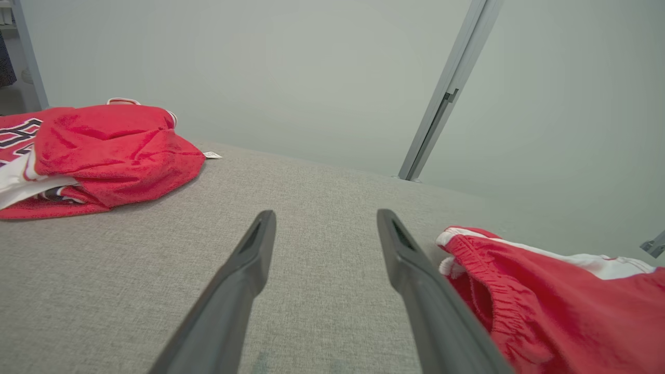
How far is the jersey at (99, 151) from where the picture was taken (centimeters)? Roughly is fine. 22 cm
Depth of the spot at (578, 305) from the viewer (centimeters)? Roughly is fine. 18 cm
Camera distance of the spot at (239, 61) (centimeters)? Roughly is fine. 58 cm
